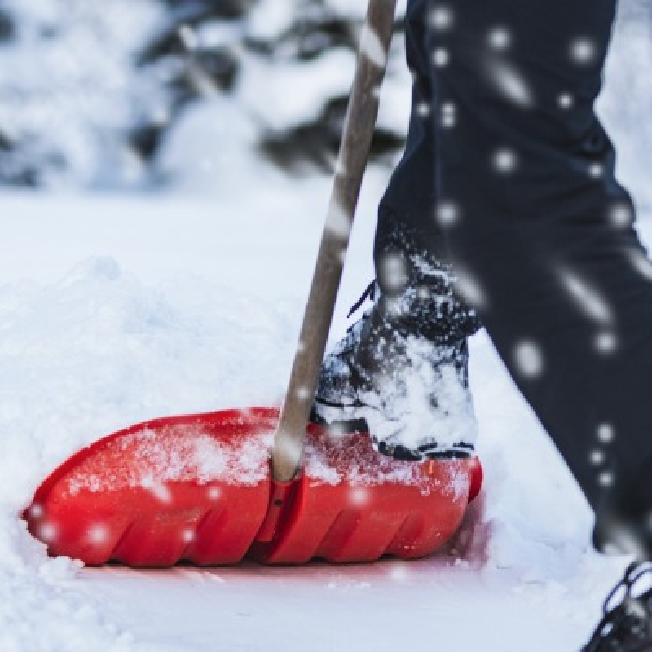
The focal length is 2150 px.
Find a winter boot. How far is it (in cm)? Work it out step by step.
Location: (403, 375)
Endpoints: (392, 455), (416, 284)
Apparent span = √((416 − 392)² + (455 − 284)²) = 173 px
True span ≈ 18.0 cm
Distance from the camera = focal length × true span / apparent span = 2150 × 18.0 / 173 = 223.7 cm
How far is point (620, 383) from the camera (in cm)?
175.5
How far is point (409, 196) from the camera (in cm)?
215.3
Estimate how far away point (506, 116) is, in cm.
177.9
